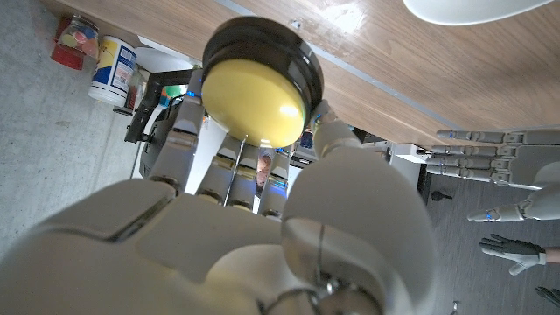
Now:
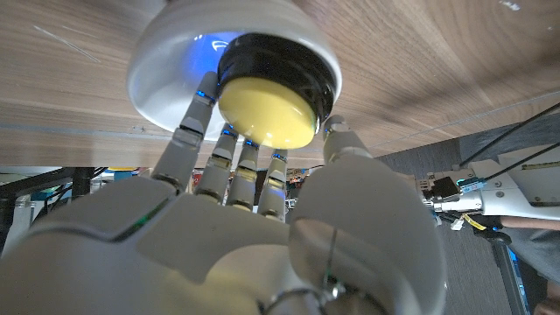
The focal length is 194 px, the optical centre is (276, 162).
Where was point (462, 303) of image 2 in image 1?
out of view
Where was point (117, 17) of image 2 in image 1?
out of view
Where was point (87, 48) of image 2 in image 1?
out of view
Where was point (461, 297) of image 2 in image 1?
out of view
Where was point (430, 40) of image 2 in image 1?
out of view
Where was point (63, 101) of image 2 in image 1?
out of view
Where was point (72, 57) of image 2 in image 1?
out of view
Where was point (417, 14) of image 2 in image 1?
out of view
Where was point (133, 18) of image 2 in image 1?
out of view
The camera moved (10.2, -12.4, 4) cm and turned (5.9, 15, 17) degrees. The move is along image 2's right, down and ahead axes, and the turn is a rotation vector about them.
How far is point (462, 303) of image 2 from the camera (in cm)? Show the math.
Match in image 1: out of view, so can't triangulate
Depth by eye ≈ 137.8 cm
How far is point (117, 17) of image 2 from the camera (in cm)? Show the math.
Match in image 1: out of view, so can't triangulate
Depth by eye ≈ 13.4 cm
